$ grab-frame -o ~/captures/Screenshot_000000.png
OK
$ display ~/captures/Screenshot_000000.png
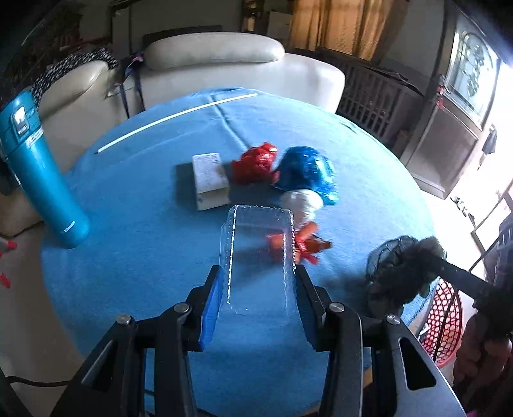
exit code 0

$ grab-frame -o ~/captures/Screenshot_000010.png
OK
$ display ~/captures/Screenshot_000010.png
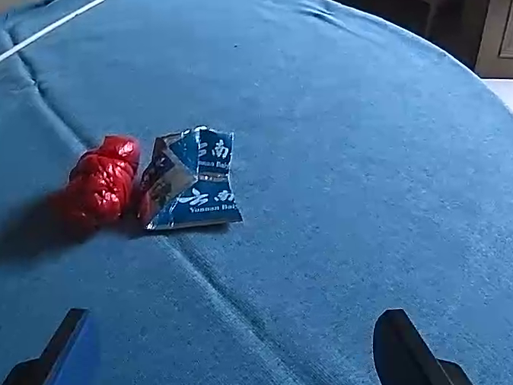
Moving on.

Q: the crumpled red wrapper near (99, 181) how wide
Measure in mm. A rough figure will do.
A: roughly 52 mm
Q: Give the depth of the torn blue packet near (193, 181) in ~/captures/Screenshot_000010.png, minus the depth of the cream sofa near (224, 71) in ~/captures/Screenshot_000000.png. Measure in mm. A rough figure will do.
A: -221 mm
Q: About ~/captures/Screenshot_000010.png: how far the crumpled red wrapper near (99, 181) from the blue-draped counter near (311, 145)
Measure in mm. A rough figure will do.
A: roughly 187 mm
